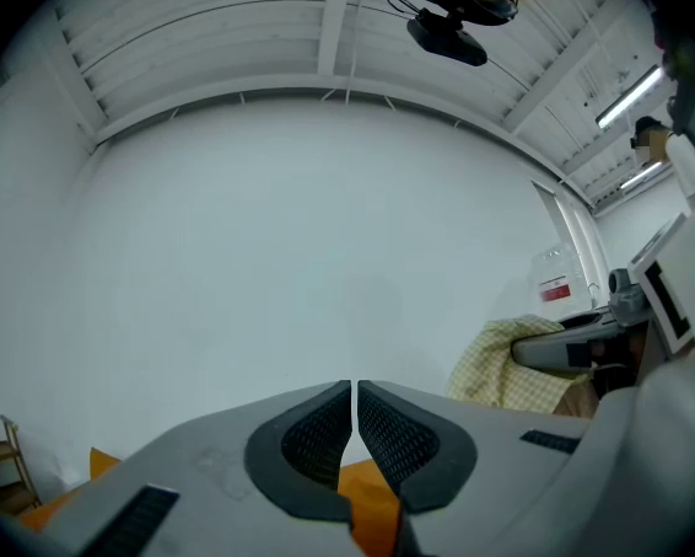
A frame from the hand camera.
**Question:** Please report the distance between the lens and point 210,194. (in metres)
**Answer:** 0.624

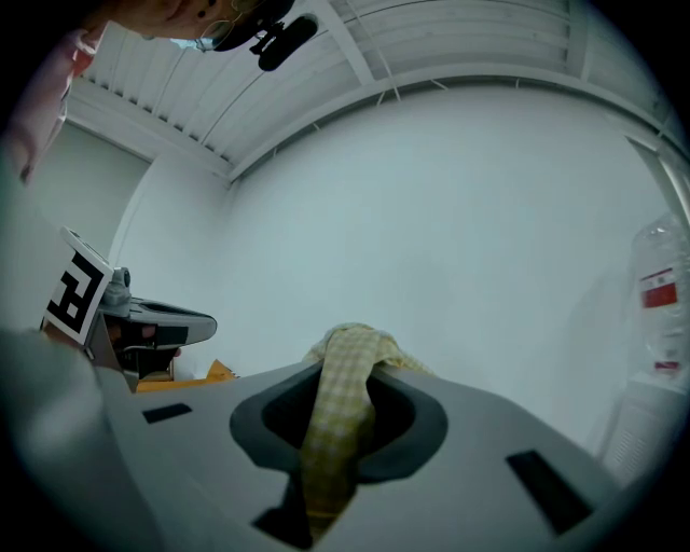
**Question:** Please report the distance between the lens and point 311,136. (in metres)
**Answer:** 1.103

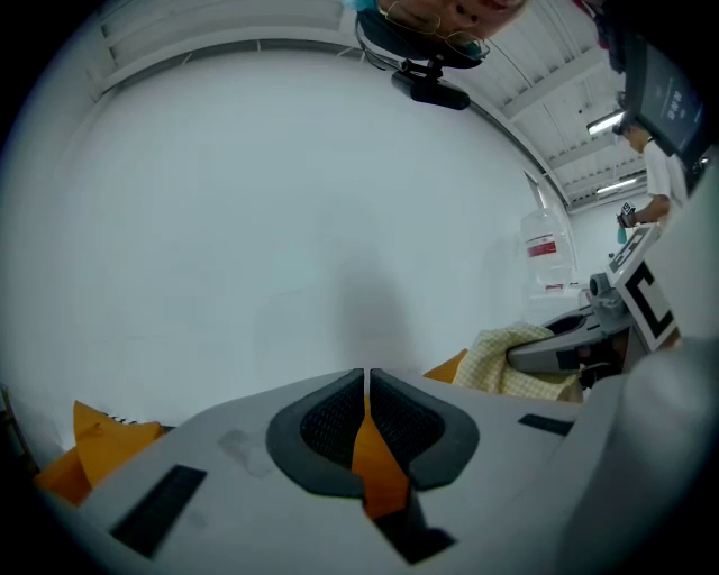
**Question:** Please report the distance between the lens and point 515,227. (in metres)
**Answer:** 0.852

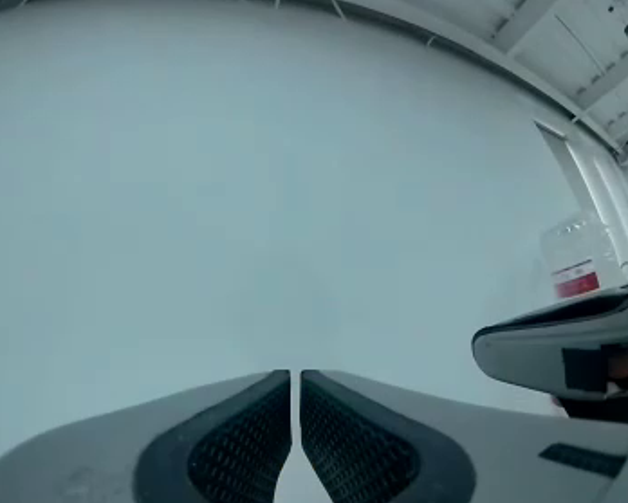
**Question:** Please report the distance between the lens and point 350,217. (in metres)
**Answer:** 0.708

